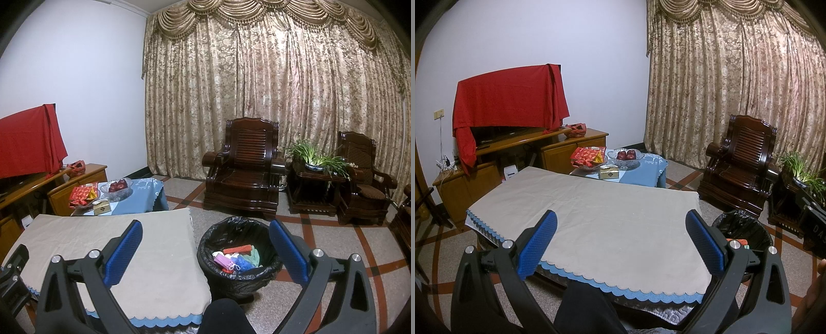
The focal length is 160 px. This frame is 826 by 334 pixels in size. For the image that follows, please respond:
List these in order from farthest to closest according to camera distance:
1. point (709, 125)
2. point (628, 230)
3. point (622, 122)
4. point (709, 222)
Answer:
point (622, 122) → point (709, 125) → point (709, 222) → point (628, 230)

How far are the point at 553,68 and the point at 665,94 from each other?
1.928 meters

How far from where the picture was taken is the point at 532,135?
1.289 m

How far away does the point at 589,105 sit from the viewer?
2050mm

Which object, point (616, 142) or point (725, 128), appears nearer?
point (725, 128)

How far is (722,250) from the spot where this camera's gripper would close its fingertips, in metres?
0.087

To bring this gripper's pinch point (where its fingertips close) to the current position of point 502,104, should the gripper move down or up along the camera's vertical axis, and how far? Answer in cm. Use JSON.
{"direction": "up", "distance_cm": 62.8}

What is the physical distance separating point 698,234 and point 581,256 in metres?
0.512

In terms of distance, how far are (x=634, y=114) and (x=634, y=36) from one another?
1.480m

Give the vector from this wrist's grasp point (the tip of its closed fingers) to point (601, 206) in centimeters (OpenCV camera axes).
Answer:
(-9.7, 14.9, 62.1)

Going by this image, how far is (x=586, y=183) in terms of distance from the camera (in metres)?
0.953

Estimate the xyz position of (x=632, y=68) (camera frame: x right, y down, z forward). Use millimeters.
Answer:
(179, -1687, 2277)

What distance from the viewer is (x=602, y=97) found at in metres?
2.138

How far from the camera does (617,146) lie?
8.777 feet

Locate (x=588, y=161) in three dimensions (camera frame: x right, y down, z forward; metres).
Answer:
(-0.224, -0.049, 1.048)

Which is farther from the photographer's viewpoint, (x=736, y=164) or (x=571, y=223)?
(x=736, y=164)

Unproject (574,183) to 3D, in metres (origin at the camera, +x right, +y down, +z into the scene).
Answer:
(-0.291, 0.092, 0.945)

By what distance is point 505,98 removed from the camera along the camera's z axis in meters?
1.063

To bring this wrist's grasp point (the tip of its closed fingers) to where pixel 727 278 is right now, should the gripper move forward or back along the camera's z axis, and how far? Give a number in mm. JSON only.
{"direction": "back", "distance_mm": 86}

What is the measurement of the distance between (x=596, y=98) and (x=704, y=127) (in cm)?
168.5

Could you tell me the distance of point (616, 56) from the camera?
6.538ft

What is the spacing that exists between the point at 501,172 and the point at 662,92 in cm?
266.5

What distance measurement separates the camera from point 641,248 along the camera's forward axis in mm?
528

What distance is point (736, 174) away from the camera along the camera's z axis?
1.424 m

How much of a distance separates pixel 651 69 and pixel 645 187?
255.9cm

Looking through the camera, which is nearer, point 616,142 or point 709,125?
point 709,125

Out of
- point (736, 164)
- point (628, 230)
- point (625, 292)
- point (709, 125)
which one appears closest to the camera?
point (625, 292)
